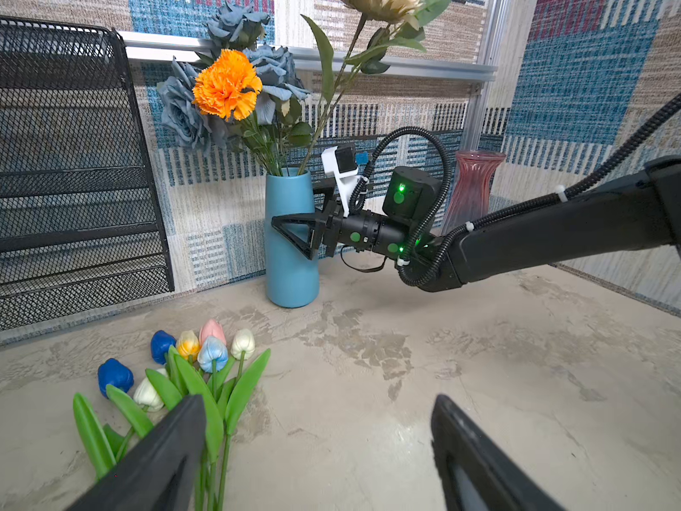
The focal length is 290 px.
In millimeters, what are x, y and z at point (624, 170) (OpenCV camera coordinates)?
(551, -157, 609)

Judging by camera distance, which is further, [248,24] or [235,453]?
[248,24]

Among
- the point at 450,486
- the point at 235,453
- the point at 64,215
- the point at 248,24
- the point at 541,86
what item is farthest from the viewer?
the point at 541,86

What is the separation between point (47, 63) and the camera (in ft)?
1.02

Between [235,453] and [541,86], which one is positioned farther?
[541,86]

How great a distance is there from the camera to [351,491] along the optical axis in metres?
0.28

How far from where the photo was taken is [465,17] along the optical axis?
68.5 centimetres

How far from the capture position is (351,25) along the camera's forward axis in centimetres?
54.1

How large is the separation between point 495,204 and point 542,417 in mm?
600

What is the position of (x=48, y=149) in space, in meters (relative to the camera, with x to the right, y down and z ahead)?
(-0.417, -0.141, 0.366)

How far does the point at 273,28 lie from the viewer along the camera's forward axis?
467 mm

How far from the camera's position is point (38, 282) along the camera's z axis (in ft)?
1.34

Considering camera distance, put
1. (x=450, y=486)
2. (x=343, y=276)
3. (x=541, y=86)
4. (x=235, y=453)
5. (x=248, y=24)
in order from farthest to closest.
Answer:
1. (x=541, y=86)
2. (x=343, y=276)
3. (x=248, y=24)
4. (x=235, y=453)
5. (x=450, y=486)

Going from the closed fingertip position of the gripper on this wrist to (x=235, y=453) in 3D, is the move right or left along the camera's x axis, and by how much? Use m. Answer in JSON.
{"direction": "left", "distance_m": 0.103}

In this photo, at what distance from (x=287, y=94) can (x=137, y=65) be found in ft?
0.82

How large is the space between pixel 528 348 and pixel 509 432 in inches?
6.27

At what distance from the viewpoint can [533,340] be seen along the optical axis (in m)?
0.48

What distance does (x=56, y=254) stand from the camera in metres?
0.41

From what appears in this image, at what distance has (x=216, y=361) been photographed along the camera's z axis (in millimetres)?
355

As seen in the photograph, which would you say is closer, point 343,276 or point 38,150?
point 38,150

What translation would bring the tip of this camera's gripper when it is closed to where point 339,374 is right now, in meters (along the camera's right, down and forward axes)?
(0.005, 0.103, 0.299)

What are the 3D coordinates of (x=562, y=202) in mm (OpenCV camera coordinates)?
(226, -52, 315)

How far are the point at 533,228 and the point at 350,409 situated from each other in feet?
0.92

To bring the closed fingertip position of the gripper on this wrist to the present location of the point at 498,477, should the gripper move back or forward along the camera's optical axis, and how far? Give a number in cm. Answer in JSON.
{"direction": "back", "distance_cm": 3.0}

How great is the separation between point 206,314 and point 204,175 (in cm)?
23.5

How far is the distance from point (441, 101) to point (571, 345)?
57.6 cm

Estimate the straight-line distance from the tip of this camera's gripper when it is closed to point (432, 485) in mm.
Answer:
271
